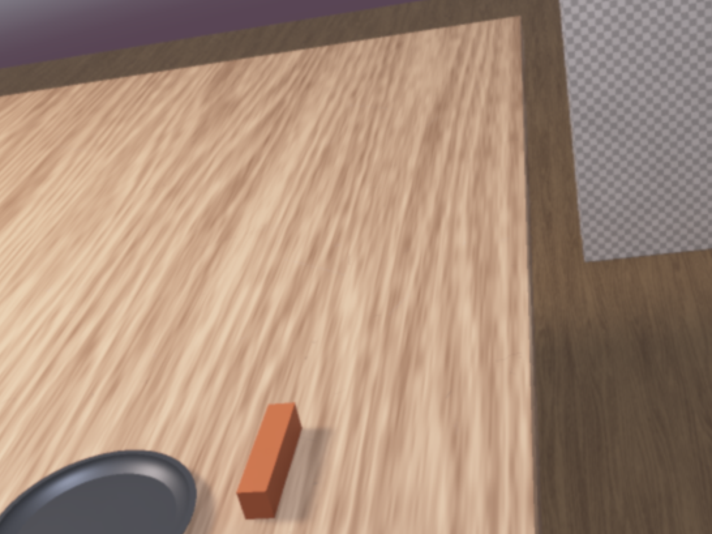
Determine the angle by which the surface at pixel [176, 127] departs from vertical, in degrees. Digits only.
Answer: 90
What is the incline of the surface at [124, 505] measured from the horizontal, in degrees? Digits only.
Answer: 0
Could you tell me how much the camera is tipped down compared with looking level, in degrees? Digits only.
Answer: 28
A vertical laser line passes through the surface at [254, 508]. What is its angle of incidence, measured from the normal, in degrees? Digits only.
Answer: 90
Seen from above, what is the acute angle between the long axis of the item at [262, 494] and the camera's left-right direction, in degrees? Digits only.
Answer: 81
